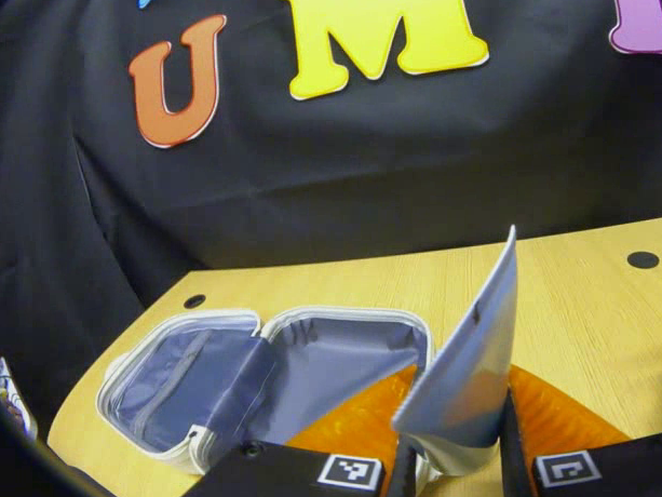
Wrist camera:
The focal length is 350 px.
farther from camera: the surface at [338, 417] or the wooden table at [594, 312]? wooden table at [594, 312]
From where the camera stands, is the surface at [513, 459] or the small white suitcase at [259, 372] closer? surface at [513, 459]
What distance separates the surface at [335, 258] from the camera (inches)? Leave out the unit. 26.4
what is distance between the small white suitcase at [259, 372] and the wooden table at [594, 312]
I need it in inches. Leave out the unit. 15.9
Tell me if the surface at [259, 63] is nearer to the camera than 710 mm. yep
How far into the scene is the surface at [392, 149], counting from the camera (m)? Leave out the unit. 0.526
